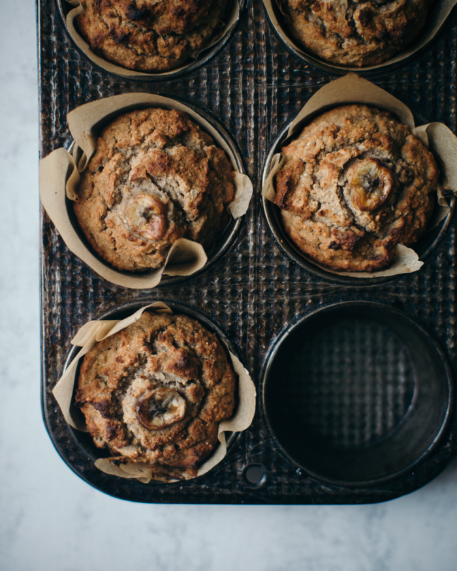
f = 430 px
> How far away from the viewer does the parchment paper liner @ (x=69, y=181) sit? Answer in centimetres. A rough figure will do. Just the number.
16
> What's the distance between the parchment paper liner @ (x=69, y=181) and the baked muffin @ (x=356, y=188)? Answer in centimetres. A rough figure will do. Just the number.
10
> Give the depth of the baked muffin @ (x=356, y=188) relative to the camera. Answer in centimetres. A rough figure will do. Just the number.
16
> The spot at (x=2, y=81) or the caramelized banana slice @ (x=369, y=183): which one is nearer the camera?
caramelized banana slice @ (x=369, y=183)
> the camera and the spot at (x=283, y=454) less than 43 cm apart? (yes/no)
Yes.
